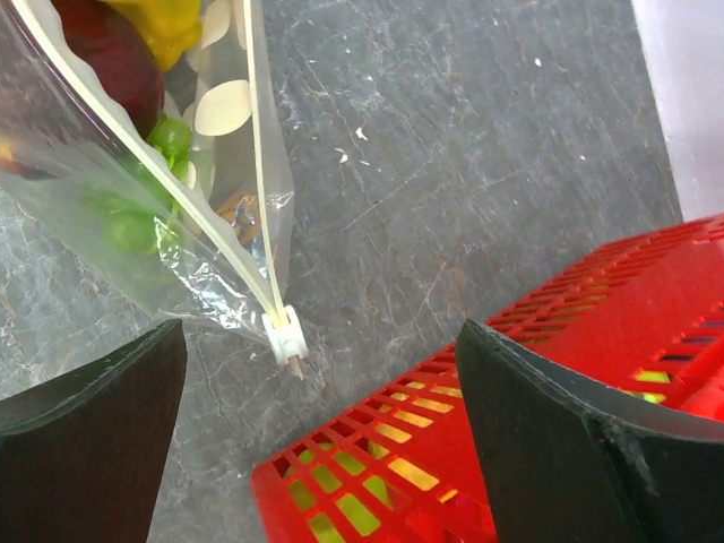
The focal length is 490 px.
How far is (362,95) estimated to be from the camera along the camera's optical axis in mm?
377

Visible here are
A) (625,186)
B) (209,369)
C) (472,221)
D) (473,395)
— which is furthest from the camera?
(625,186)

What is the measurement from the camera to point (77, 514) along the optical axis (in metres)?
0.08

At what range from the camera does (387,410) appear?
31.5 cm

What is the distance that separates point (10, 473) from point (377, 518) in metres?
0.16

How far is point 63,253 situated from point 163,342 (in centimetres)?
20.5

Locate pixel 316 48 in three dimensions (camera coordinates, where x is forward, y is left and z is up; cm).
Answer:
(36.2, 3.5, 16.6)

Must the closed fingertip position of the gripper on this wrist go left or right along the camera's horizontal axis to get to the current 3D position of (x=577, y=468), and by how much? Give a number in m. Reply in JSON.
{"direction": "right", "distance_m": 0.047}

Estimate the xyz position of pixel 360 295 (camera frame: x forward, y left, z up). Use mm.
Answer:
(365, 2, -18)

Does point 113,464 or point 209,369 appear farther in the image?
point 209,369

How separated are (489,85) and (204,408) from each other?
0.35 meters

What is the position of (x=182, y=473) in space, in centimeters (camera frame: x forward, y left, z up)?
(30.3, 11.5, -12.9)

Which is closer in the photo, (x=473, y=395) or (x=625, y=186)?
(x=473, y=395)

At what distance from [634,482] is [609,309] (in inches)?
10.00

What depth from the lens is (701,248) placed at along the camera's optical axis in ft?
1.06

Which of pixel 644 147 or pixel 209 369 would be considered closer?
pixel 209 369

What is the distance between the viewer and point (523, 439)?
10.2cm

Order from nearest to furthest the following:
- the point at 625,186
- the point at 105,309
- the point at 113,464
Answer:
the point at 113,464 → the point at 105,309 → the point at 625,186

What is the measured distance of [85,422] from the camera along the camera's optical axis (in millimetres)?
83

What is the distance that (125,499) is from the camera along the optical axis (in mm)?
99

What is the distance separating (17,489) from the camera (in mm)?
64

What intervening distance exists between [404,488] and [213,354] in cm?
16.5

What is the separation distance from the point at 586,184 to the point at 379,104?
224 millimetres

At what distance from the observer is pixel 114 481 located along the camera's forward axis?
9.4cm

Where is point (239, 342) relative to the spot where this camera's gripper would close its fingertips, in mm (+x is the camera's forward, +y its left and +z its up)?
(175, 70, -30)

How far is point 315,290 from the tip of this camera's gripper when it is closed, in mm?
202

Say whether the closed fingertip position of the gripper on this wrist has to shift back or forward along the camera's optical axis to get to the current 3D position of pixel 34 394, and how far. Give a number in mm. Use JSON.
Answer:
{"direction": "back", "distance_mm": 64}
